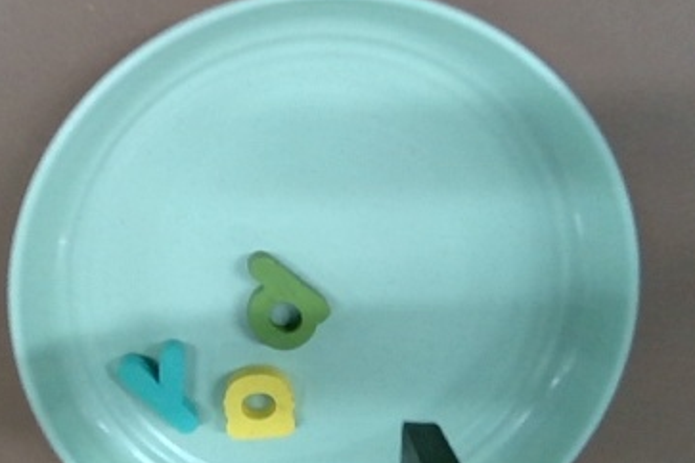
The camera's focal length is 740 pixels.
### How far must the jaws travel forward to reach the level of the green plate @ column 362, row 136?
8.6 cm

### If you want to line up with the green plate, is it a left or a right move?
right

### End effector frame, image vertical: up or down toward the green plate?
up

